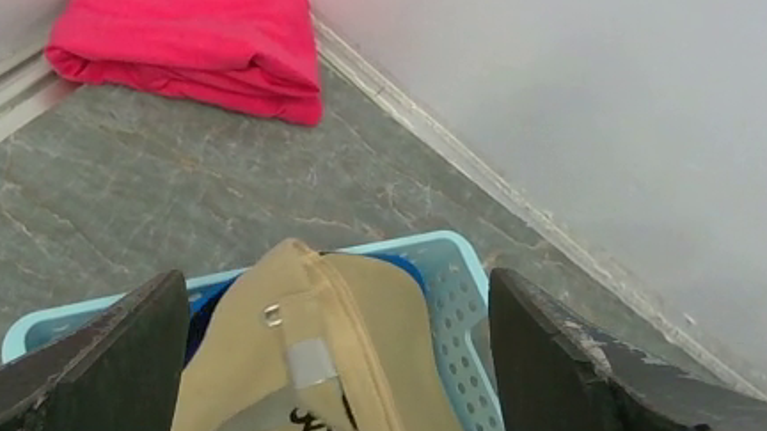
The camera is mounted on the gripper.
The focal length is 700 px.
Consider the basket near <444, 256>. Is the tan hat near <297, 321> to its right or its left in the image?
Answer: left
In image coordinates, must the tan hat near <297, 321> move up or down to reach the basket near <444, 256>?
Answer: up
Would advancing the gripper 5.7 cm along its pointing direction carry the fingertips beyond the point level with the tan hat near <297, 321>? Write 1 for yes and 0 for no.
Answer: 0
